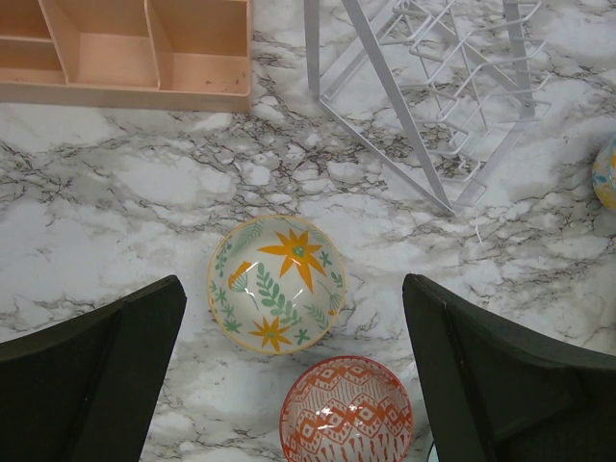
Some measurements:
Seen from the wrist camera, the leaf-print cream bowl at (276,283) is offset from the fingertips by 26 millimeters left.
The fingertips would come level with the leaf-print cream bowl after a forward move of 124 millimeters.
